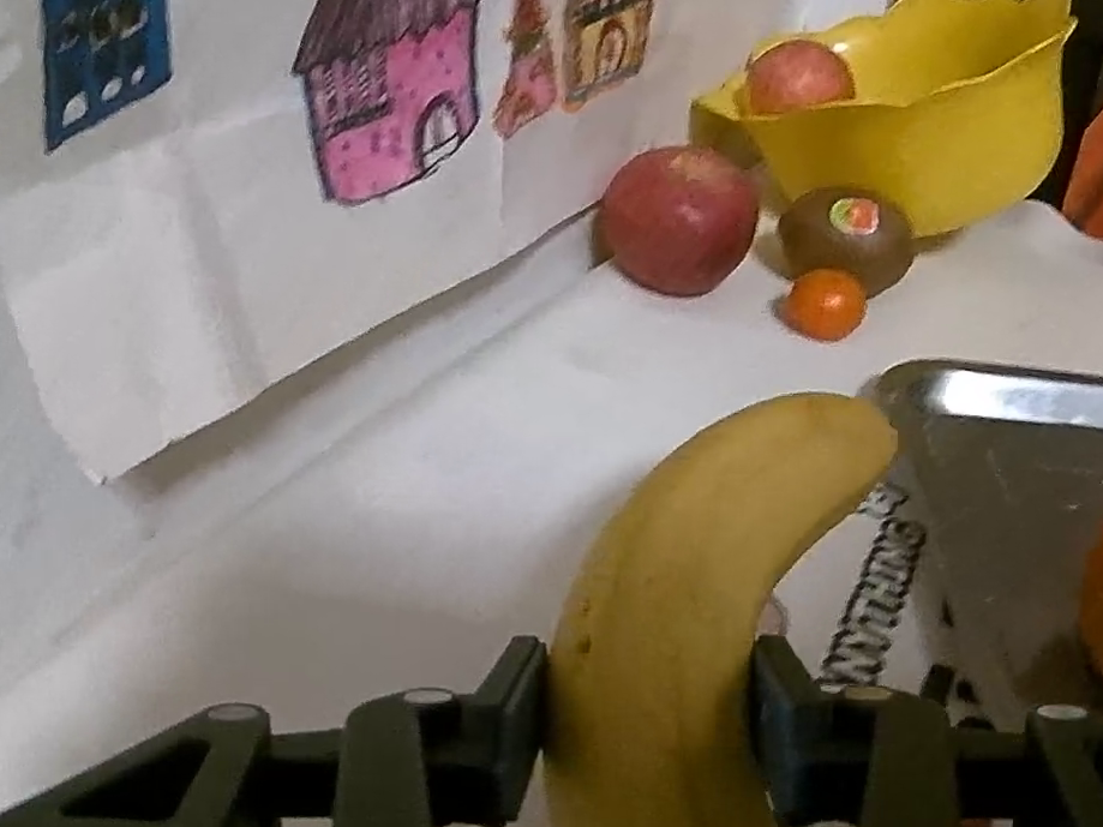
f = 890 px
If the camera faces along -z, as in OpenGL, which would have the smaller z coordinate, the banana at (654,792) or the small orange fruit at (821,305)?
The small orange fruit.

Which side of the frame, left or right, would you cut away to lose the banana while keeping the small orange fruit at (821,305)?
Left.

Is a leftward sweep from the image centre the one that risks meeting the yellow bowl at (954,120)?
No.

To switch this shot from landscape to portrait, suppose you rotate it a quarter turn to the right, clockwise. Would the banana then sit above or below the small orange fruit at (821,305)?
Above.

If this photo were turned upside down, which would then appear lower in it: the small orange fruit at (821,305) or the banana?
The small orange fruit.

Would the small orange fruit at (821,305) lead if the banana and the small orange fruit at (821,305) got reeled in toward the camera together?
No.

